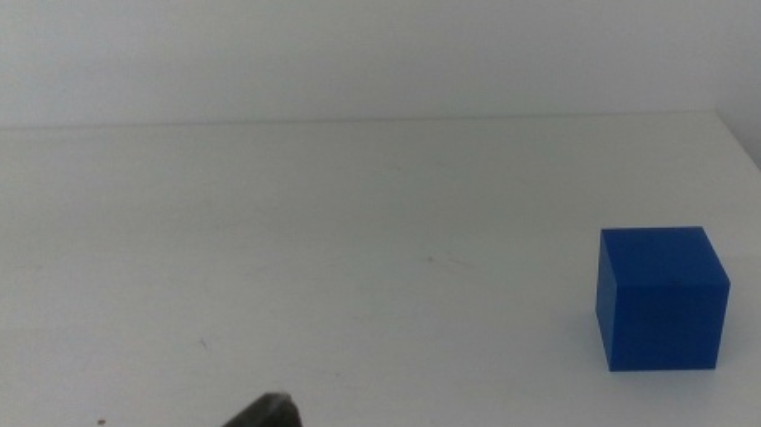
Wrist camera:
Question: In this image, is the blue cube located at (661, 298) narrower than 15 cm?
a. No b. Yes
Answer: b

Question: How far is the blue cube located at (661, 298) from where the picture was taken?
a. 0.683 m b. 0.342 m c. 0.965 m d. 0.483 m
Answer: b

